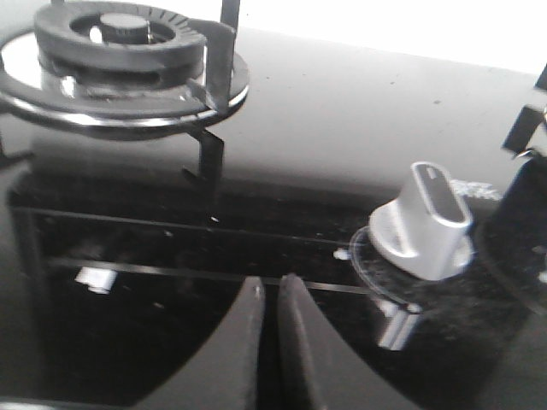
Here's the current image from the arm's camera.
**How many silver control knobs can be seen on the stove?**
There is one silver control knob.

**Let me know the depth of the silver knob at 423,224. Measure in inches. Answer in JSON.**
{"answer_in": 6.5}

**Which sits closer to the camera, the surface at 449,192 or the surface at 233,367, in this frame? Answer in JSON.**
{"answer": "surface at 233,367"}

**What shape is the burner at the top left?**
The burner is round.

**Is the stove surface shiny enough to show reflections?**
Yes, the dark surface shows clear reflections.

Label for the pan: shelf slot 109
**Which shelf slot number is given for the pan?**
Slot 109.

**Estimate depth: the surface at 4,366. Measure in inches. Answer in JSON.**
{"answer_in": 5.1}

**Let me know the depth of the surface at 485,313. Measure in inches. Answer in JSON.**
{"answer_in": 6.9}

